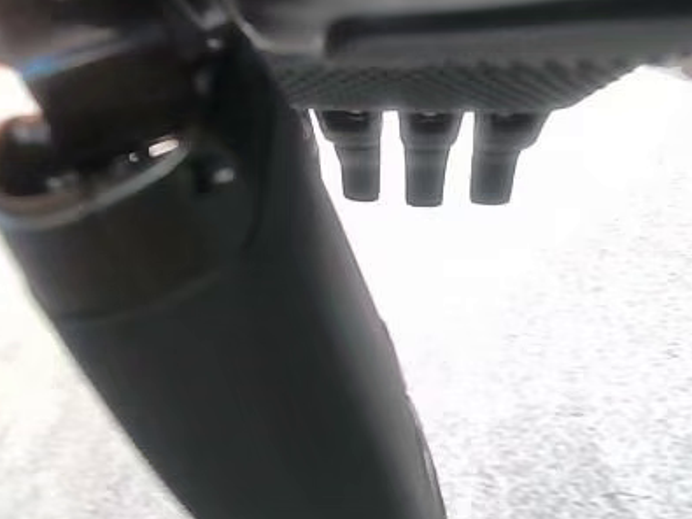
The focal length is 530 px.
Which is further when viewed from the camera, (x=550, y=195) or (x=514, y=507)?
(x=550, y=195)

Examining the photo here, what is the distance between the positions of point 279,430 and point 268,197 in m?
0.032

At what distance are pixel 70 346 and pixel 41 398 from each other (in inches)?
31.89

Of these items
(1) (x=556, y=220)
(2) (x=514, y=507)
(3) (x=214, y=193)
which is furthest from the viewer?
(1) (x=556, y=220)

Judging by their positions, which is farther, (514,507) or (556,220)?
(556,220)

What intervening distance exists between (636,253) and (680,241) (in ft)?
0.131

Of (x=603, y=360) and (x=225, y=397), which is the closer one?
(x=225, y=397)

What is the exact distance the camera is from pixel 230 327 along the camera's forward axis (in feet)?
0.210

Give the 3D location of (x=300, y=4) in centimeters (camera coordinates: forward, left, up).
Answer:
(5.2, 0.5, 2.5)

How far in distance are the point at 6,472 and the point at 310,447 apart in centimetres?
77.3

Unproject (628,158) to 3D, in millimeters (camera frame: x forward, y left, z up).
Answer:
(573, -321, 114)

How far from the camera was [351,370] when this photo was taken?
75 millimetres

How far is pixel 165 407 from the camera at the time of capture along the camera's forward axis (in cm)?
6.9

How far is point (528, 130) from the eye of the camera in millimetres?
113

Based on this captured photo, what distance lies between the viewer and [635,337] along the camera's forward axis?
44.1cm

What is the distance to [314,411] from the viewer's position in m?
0.072

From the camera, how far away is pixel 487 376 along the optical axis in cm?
48.8

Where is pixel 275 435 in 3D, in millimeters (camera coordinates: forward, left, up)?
(72, 9, -23)

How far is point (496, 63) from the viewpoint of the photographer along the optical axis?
0.060 meters

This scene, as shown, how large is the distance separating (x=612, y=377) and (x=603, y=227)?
6.85 inches

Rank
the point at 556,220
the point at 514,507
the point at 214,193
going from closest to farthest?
the point at 214,193 < the point at 514,507 < the point at 556,220

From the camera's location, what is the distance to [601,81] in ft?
0.210

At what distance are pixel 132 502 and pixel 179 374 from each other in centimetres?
58.4
